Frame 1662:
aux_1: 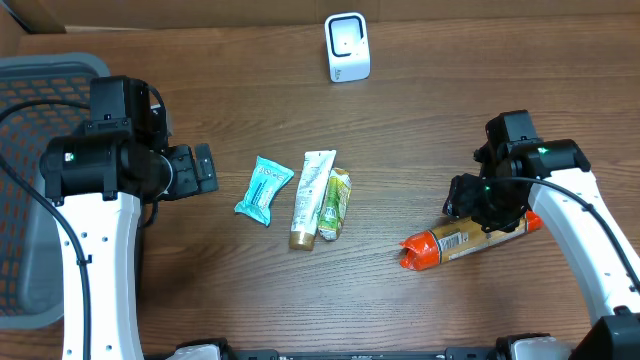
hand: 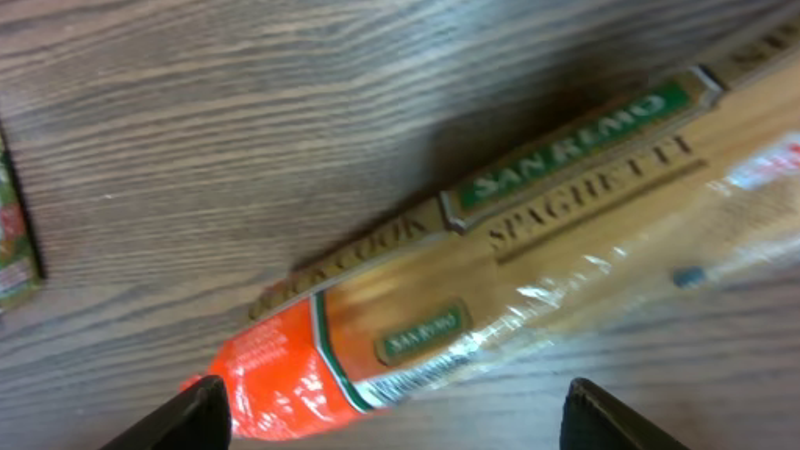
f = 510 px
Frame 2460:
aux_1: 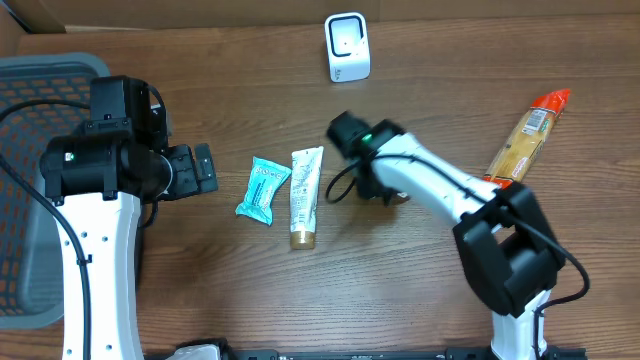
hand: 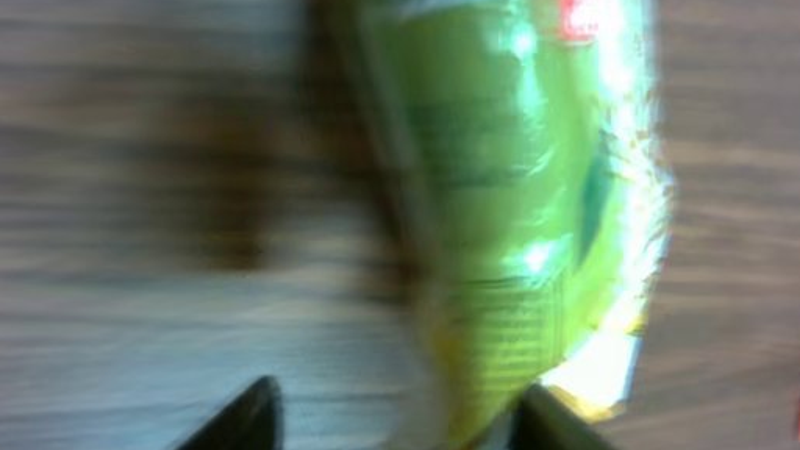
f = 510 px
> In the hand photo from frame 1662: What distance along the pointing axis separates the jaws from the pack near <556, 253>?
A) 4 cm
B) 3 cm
A) 4 cm
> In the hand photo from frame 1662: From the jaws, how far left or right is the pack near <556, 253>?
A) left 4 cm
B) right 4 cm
B) right 4 cm
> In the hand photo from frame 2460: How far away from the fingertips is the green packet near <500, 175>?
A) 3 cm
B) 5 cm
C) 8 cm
B) 5 cm
